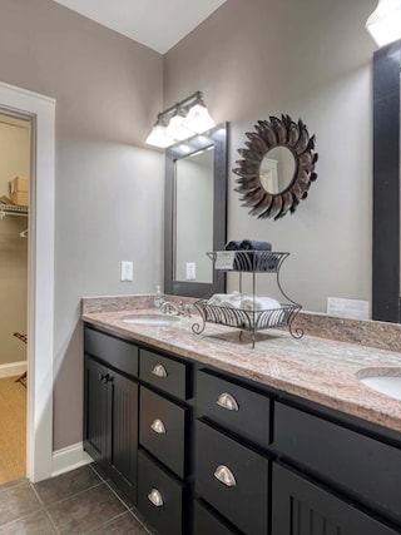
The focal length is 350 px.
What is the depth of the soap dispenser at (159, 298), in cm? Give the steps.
Endpoints: (160, 285), (156, 309)
True span ≈ 15.8 cm
Span in pixels = √((160 − 156)² + (309 − 285)²) = 24 px
Depth = focal length × true span / span in pixels = 350 × 15.8 / 24 = 230.4 cm
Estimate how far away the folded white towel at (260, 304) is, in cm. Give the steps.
Endpoints: (239, 303), (280, 304)
True span ≈ 15.9 cm
Span in pixels = √((280 − 239)² + (304 − 303)²) = 41 px
Depth = focal length × true span / span in pixels = 350 × 15.9 / 41 = 135.7 cm
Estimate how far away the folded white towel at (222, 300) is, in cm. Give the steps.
Endpoints: (208, 300), (240, 304)
True span ≈ 13.4 cm
Span in pixels = √((240 − 208)² + (304 − 300)²) = 32 px
Depth = focal length × true span / span in pixels = 350 × 13.4 / 32 = 146.6 cm
